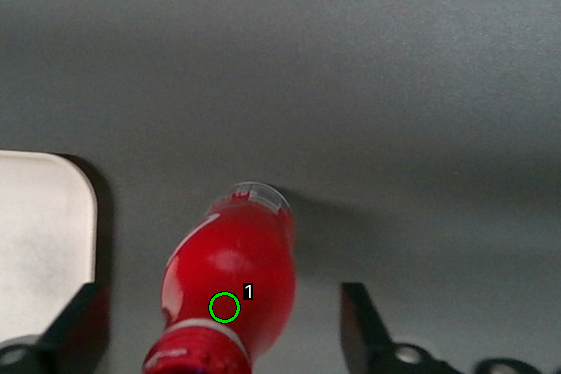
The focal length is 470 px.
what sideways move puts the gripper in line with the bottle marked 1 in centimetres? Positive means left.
-0.3

